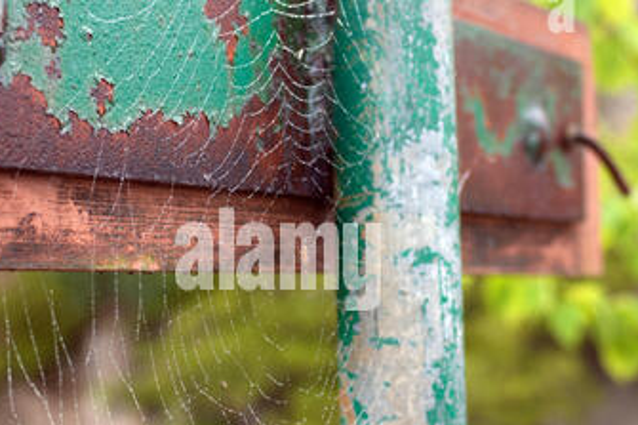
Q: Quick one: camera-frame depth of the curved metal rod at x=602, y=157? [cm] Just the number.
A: 55.2
